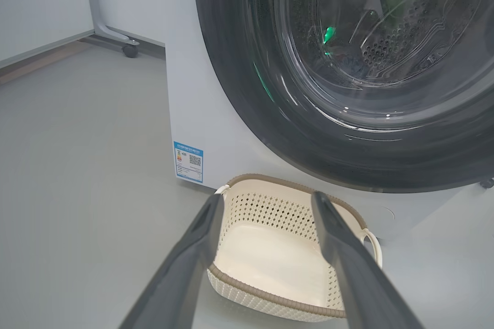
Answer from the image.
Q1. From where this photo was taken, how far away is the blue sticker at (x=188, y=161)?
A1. The depth is 45.8 cm.

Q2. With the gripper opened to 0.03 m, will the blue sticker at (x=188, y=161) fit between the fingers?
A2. no

